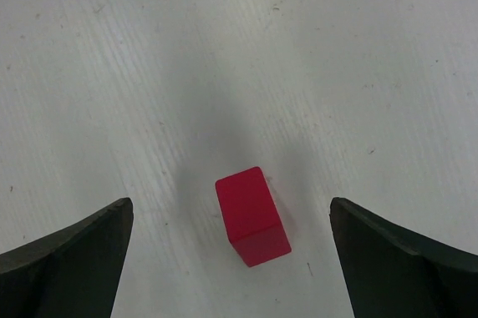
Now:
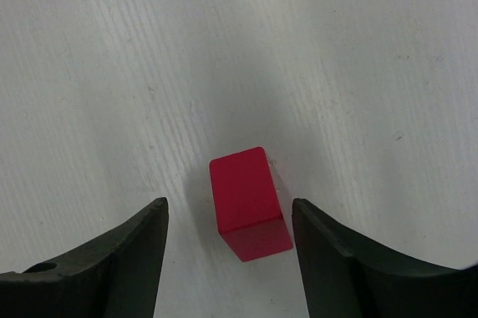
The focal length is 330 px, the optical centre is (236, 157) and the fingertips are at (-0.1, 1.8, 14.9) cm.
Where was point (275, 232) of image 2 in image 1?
[276, 237]
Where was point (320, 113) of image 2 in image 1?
[305, 135]
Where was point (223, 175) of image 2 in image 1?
[228, 192]
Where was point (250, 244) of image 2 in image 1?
[255, 250]
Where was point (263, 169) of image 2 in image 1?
[262, 185]
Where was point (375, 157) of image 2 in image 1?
[354, 169]
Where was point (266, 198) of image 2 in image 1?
[266, 209]
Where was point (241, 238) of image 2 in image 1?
[247, 245]
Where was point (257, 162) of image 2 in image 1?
[256, 179]
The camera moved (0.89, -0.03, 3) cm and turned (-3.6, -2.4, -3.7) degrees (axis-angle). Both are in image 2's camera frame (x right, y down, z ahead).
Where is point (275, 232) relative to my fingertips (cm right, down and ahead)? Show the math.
In image 1: (276, 237)
Lens distortion: small
With the camera's turn undone = (276, 237) rotated by (3.6, 2.4, 3.7) degrees = (285, 219)
Parallax in y = 219 − 232 = -13 px
Pixels from centre = 219 − 157 = 62 px
Depth = (focal length × move down − pixels from centre × move ahead) / parallax = (330 × (-0.03) − 62 × 3) / (-13) = (-9.9 − 186) / (-13) = -195.9 / (-13) = 15.1 cm
Right of the camera = (x − centre x) × depth / focal length = (275 − 236) × 15.1 / 330 = 1.8 cm
Down from the camera = (y − centre y) × depth / focal length = (232 − 157) × 15.1 / 330 = 3.4 cm
From the fingertips = (right, down, depth) − fingertips = (1.8, 3.4, 15.1) − (-0.1, 1.8, 14.9) = (1.9, 1.6, 0.2) cm
Between the fingers? maybe
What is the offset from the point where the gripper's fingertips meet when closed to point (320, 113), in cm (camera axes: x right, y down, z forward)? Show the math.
In image 1: (305, 135)
Lens distortion: small
With the camera's turn undone = (305, 135) rotated by (3.6, 2.4, 3.7) degrees = (322, 119)
Parallax in y = 119 − 113 = 6 px, too small to triangulate
Depth by eye ≈ 16.3 cm
Right of the camera = (x − centre x) × depth / focal length = (320 − 236) × 16.3 / 330 = 4.1 cm
Down from the camera = (y − centre y) × depth / focal length = (113 − 157) × 16.3 / 330 = -2.2 cm
From the fingertips = (right, down, depth) − fingertips = (4.1, -2.2, 16.3) − (-0.1, 1.8, 14.9) = (4.2, -4.0, 1.4) cm
Between the fingers? no
